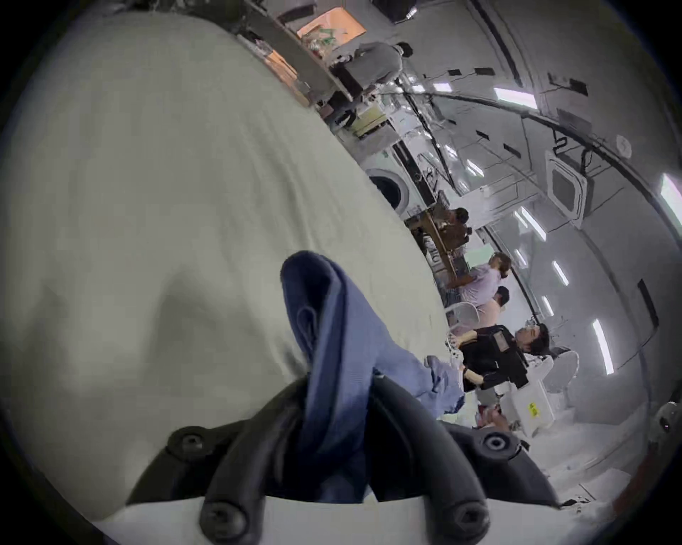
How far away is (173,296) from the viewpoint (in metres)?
0.10

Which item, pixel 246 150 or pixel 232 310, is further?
pixel 246 150

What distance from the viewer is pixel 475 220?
227.07 inches

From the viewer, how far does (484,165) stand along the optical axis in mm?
5638

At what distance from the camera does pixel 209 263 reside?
13.4 centimetres

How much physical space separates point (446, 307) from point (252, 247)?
5.815ft

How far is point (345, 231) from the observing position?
1.224ft

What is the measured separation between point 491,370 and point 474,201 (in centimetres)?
651.6

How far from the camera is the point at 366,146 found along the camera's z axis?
50.20 inches

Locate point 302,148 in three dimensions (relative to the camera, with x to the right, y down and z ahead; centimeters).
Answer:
(-8.4, -27.0, 37.8)

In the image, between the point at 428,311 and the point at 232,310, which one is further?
the point at 428,311

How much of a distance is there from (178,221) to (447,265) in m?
2.11

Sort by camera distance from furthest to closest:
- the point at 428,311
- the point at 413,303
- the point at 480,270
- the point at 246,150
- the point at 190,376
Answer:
the point at 480,270
the point at 428,311
the point at 413,303
the point at 246,150
the point at 190,376

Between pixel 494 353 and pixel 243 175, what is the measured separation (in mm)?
1553

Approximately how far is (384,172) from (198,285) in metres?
1.35

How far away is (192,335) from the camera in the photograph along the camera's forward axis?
0.10 m

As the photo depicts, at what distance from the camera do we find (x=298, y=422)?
6.1 cm

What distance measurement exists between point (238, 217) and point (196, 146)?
0.10 m

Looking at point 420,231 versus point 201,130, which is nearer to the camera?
point 201,130

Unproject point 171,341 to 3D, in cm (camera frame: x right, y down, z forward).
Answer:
(-10.6, 4.2, 9.2)

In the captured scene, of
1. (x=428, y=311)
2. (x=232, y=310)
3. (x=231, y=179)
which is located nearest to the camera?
(x=232, y=310)

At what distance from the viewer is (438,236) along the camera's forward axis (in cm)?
155.2

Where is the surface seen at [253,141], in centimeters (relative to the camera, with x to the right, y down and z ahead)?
(-12.7, -19.2, 23.5)
